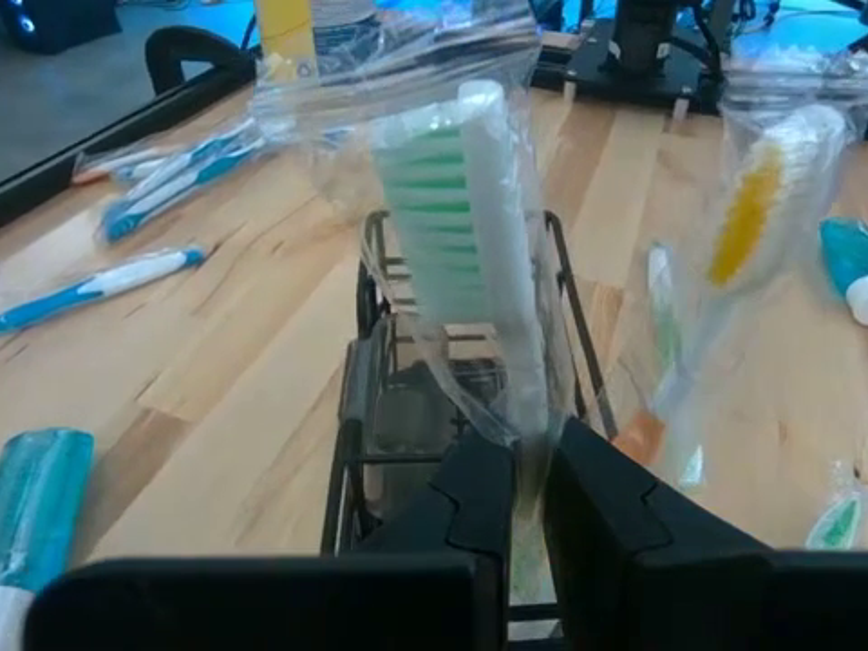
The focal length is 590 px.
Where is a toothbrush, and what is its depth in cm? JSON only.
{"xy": [131, 210], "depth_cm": 38.5}
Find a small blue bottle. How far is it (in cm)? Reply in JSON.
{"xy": [861, 279], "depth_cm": 34.1}
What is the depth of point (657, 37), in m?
0.54
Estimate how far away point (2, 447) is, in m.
0.24
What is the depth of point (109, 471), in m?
0.26
